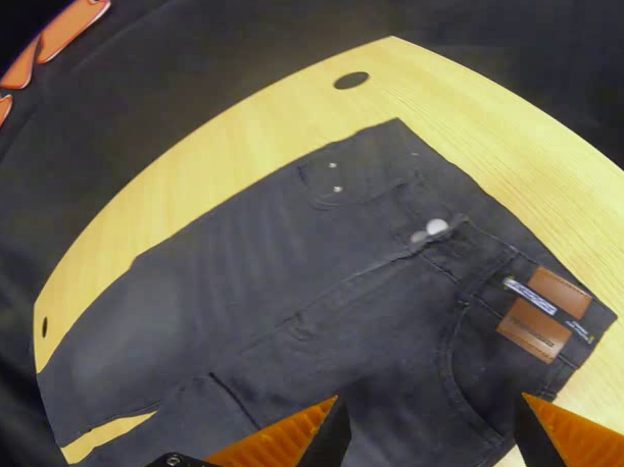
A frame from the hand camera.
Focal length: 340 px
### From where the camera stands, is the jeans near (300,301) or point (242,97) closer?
The jeans near (300,301)

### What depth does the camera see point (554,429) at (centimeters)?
Roughly 7.3 cm

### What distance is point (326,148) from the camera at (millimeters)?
Roughly 367 mm

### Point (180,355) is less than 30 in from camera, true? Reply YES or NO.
YES

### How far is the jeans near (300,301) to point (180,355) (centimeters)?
Roughly 14.7 cm

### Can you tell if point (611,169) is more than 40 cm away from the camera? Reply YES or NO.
NO

